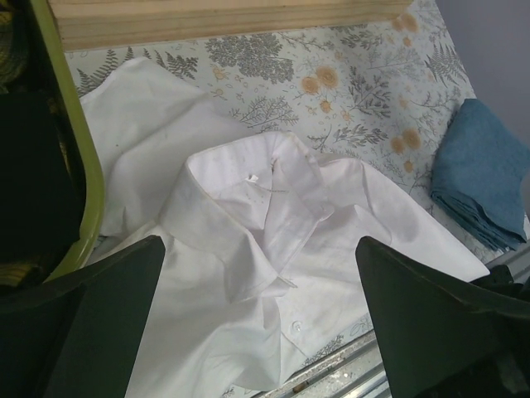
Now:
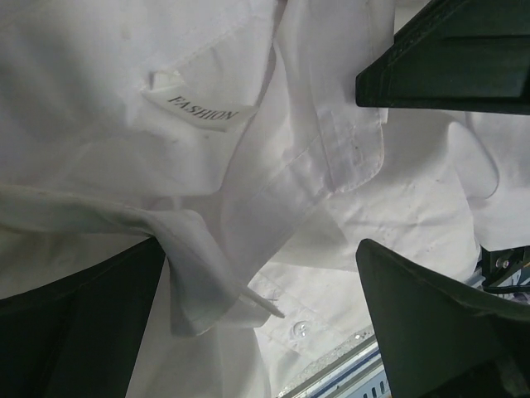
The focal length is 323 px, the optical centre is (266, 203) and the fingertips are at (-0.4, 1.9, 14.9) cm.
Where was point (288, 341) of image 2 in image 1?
[290, 335]
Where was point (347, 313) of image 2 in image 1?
[323, 318]
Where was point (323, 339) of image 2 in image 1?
[310, 336]
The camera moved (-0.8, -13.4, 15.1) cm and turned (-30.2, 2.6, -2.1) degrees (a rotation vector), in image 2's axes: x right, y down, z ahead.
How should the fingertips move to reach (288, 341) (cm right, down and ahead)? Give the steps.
Same point in image 1: (290, 335)
Lens distortion: small
Corrected for the turn = (290, 335) rotated by (30.2, -2.6, 2.1) degrees = (272, 158)
Disparity in y = 158 - 341 = -183 px
Pixels from centre = 158 - 203 = -45 px
Depth = (focal length · move down - pixels from centre · move ahead) / disparity = (323 · (-13.4) - (-45) · 15.1) / (-183) = (-4328.2 - (-679.5)) / (-183) = -3648.7 / (-183) = 19.9 cm
Right of the camera = (x - centre x) · depth / focal length = (288 - 266) · 19.9 / 323 = 1.4 cm
Down from the camera = (y - centre y) · depth / focal length = (341 - 203) · 19.9 / 323 = 8.5 cm
Offset = (right, down, depth) - fingertips = (1.4, 8.5, 19.9) - (-0.4, 1.9, 14.9) = (1.8, 6.6, 5.0) cm
Would closing now pinch that exact spot? no
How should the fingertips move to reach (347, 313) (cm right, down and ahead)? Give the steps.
Same point in image 1: (323, 318)
Lens distortion: small
Corrected for the turn = (323, 318) rotated by (30.2, -2.6, 2.1) degrees = (305, 144)
Disparity in y = 144 - 313 = -169 px
Pixels from centre = 144 - 203 = -59 px
Depth = (focal length · move down - pixels from centre · move ahead) / disparity = (323 · (-13.4) - (-59) · 15.1) / (-169) = (-4328.2 - (-890.9)) / (-169) = -3437.3 / (-169) = 20.3 cm
Right of the camera = (x - centre x) · depth / focal length = (347 - 266) · 20.3 / 323 = 5.1 cm
Down from the camera = (y - centre y) · depth / focal length = (313 - 203) · 20.3 / 323 = 6.9 cm
Offset = (right, down, depth) - fingertips = (5.1, 6.9, 20.3) - (-0.4, 1.9, 14.9) = (5.5, 5.0, 5.4) cm
Would closing now pinch that exact spot? no
